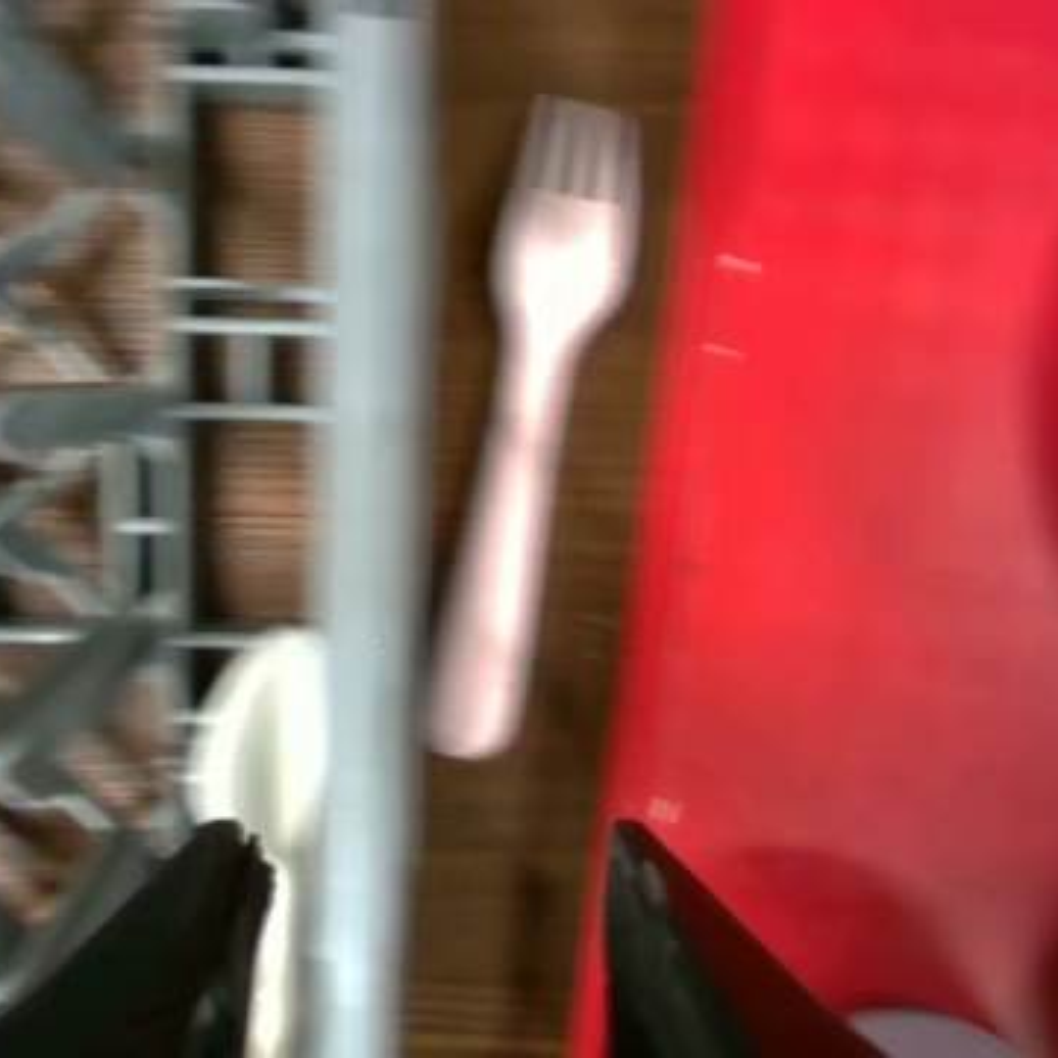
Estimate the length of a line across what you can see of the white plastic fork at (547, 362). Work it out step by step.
Real size ≈ 15.6 cm
Edge pixels: (487, 755), (587, 107)
Apparent size = √((587 − 487)² + (755 − 107)²) = 656 px
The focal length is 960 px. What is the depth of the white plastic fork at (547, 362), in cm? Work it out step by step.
Distance = focal length × real size ÷ apparent size = 960 × 15.6 ÷ 656 = 22.8 cm
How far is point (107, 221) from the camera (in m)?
0.213
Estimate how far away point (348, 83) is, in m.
0.125
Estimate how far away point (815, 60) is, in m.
0.216
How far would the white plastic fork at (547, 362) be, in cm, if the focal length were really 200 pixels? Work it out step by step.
Distance = focal length × real size ÷ apparent size = 200 × 15.6 ÷ 656 = 4.8 cm
